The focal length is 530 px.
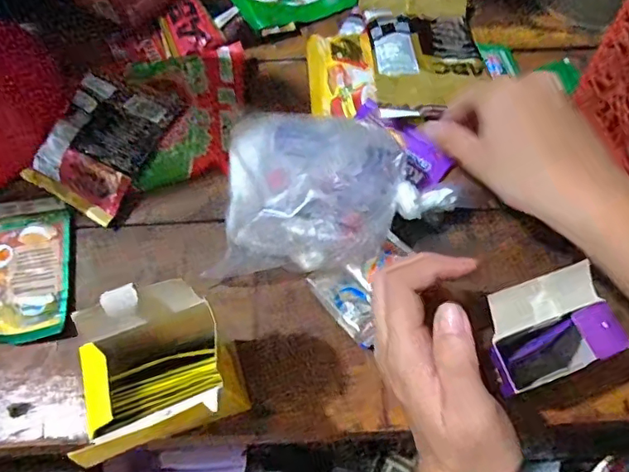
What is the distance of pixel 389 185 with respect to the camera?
0.34 metres

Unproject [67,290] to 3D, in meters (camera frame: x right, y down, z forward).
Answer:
(-0.162, 0.036, 0.348)

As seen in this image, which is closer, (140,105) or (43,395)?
(43,395)

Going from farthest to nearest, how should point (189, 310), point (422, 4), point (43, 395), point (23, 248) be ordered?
point (422, 4) → point (23, 248) → point (43, 395) → point (189, 310)

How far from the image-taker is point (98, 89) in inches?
15.31

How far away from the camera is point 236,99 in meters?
0.39

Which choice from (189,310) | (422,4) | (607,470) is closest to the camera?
(189,310)

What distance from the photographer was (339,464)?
655mm

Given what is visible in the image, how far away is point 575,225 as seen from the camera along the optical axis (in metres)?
0.27

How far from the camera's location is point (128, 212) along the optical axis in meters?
0.37

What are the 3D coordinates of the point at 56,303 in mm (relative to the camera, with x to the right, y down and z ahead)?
(-166, 44, 341)

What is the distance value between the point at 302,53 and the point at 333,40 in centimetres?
2.7

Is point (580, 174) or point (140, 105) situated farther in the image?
point (140, 105)

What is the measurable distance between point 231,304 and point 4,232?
0.554 feet

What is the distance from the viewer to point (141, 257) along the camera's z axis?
363mm

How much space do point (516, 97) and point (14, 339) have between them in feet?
1.11

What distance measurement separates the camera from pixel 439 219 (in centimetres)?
35.5

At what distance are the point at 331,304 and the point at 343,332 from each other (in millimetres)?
20

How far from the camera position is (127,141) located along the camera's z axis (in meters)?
0.37

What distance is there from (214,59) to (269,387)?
248 mm

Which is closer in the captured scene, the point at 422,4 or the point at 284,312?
the point at 284,312

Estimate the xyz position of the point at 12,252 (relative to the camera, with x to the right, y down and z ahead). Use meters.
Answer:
(-0.206, 0.011, 0.360)

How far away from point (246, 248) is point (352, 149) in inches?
3.58
